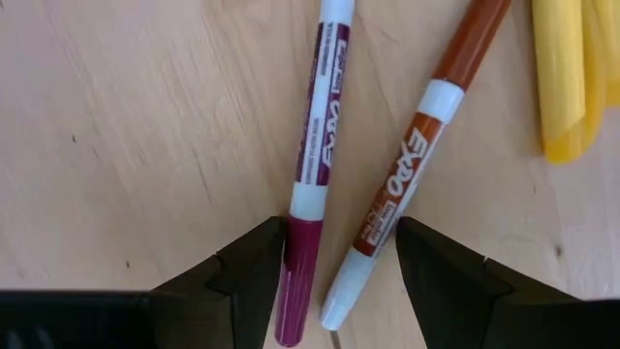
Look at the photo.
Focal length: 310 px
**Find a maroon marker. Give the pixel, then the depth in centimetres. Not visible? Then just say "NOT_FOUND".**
(308, 184), 9.7 cm

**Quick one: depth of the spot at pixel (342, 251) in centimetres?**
11.3 cm.

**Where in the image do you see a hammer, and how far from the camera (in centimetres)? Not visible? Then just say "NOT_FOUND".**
NOT_FOUND

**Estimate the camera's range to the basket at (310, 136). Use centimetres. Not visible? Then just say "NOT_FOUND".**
NOT_FOUND

